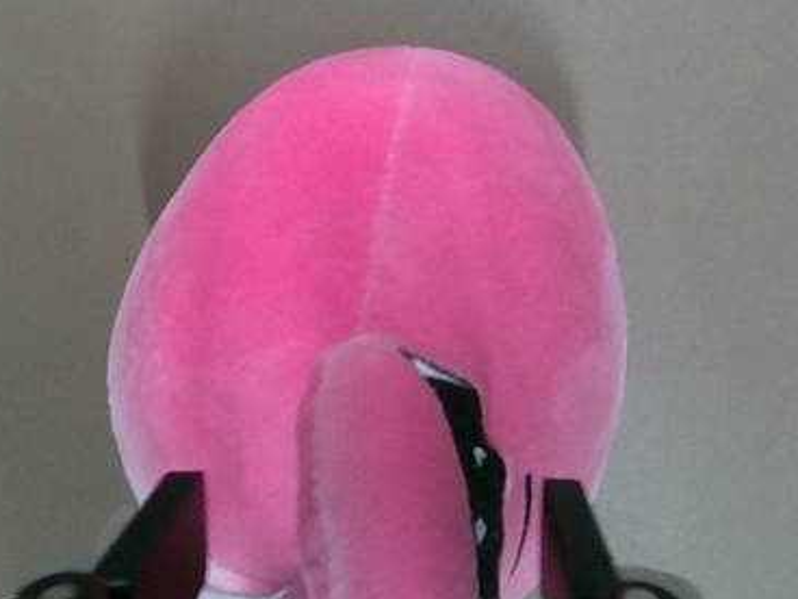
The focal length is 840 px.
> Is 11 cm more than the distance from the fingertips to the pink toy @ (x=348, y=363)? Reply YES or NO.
YES
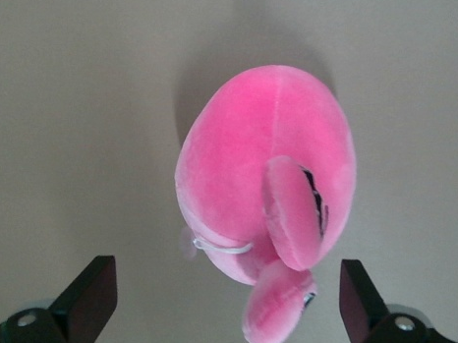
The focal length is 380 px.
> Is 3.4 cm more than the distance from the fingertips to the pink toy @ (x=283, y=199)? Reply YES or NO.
NO
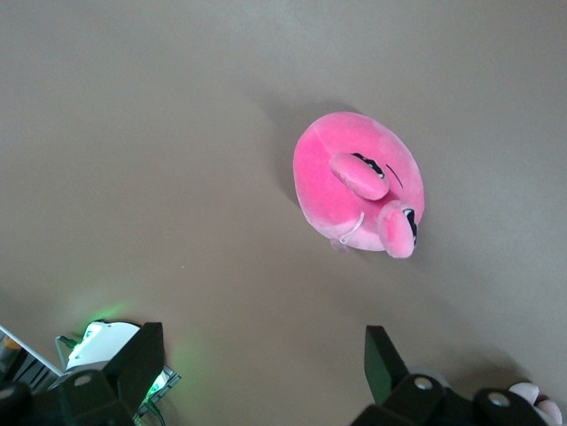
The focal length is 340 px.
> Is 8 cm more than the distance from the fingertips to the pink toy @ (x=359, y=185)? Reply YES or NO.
NO
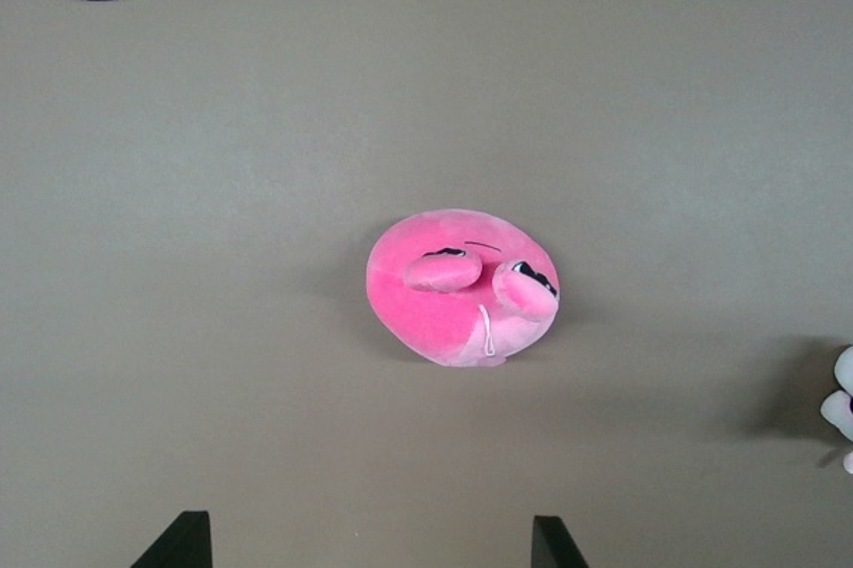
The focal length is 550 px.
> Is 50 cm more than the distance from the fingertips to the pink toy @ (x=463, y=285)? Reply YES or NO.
YES
